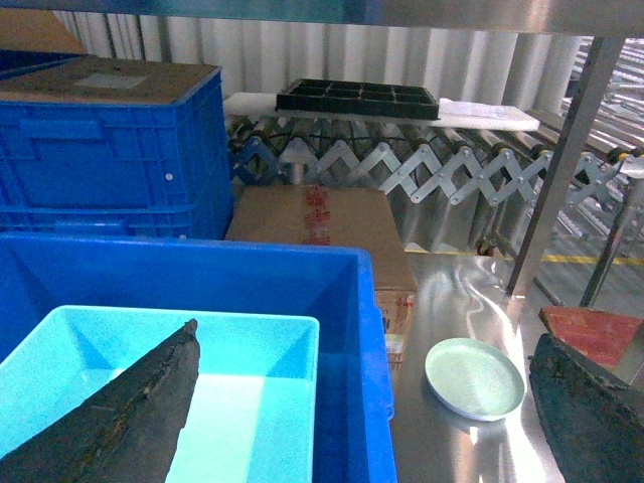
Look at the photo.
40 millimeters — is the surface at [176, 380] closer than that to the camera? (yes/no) no
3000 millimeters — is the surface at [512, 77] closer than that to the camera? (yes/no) yes
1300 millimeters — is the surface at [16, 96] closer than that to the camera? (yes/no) yes
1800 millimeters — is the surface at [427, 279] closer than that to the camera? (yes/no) yes
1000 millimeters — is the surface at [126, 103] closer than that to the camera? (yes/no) yes
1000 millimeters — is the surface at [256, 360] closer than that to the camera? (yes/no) yes
